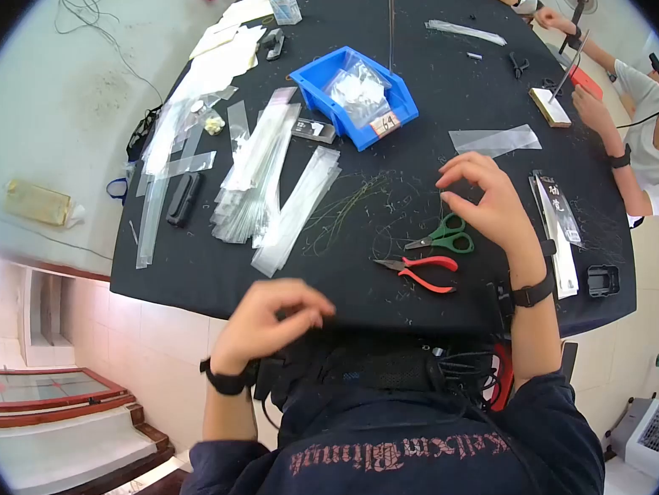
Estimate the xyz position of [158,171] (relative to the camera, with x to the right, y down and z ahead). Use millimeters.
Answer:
(-372, -171, 461)

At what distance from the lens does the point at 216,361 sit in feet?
0.85

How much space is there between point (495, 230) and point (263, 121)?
41.9 centimetres

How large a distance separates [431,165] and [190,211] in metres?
0.42

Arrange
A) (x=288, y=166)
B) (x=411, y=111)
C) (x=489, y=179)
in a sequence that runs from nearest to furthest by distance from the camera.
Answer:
(x=489, y=179)
(x=411, y=111)
(x=288, y=166)

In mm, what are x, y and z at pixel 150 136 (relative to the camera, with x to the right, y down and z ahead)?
(-455, -289, 501)

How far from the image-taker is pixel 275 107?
1.449 feet

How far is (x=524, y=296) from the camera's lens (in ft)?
0.80

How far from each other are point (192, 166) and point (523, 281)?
57.6cm

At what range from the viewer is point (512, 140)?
35.3 cm

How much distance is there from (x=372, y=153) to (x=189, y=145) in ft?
1.24

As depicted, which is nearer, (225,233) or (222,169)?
(225,233)

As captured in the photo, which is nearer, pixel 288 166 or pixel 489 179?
pixel 489 179

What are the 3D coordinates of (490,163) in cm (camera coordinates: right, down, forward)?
(19.4, -10.5, 26.1)

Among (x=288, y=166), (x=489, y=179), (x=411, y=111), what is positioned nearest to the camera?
(x=489, y=179)

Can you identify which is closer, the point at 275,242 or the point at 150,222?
the point at 275,242

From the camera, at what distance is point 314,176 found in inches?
15.61

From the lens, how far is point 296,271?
1.204 feet

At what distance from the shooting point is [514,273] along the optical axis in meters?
0.25

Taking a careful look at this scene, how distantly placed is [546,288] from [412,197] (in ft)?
0.75

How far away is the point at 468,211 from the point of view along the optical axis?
0.27 meters

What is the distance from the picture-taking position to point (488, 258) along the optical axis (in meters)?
0.32

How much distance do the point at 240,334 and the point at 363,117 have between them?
0.35m
